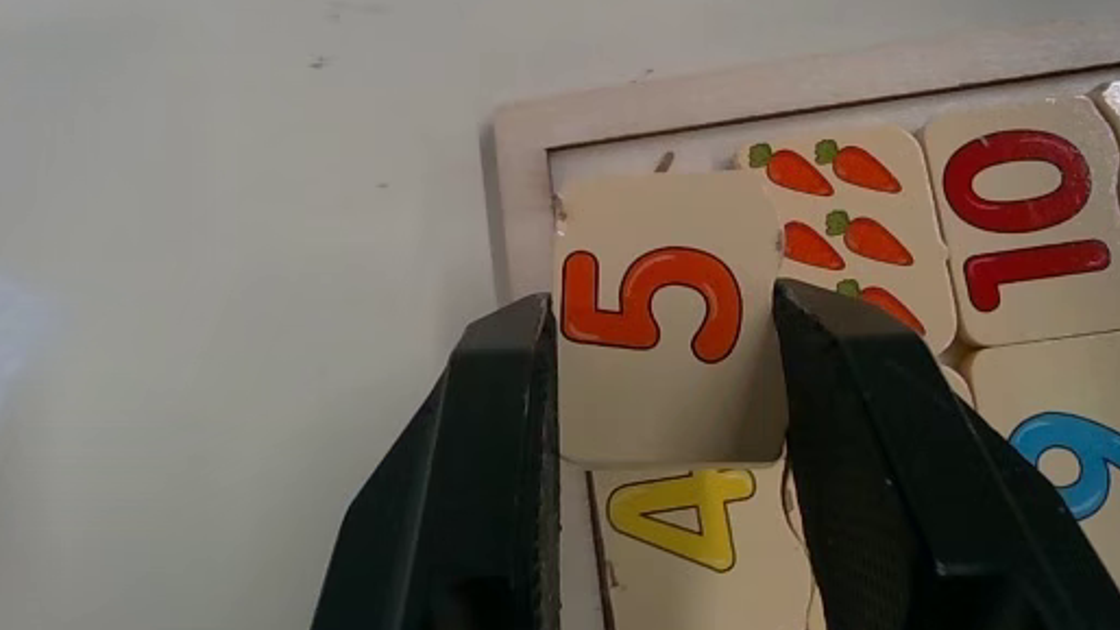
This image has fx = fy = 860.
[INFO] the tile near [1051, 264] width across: 2.5 centimeters.
